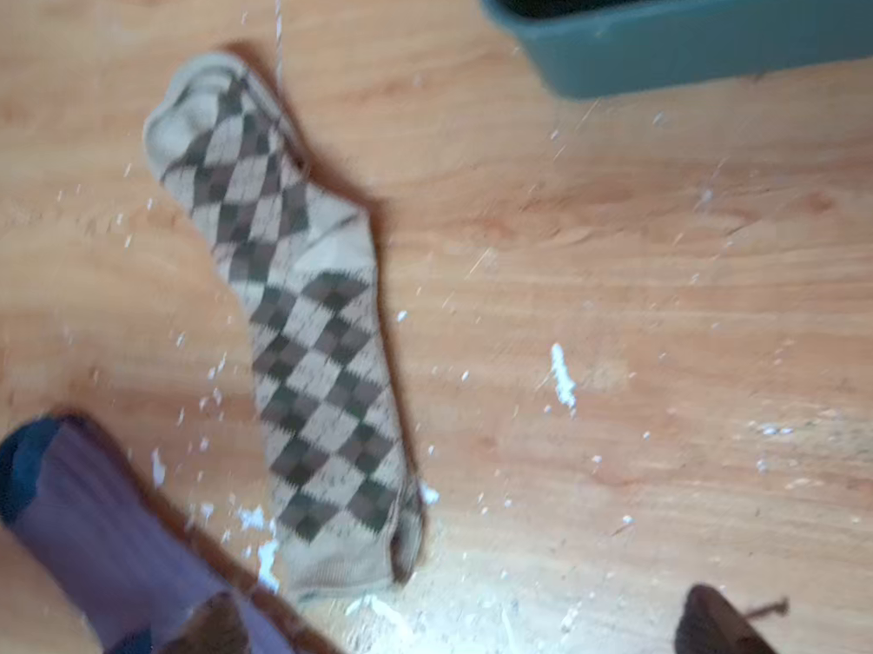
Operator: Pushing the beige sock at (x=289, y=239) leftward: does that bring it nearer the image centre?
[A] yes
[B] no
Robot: B
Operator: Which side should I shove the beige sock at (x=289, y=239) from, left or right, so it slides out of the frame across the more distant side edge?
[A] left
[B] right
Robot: A
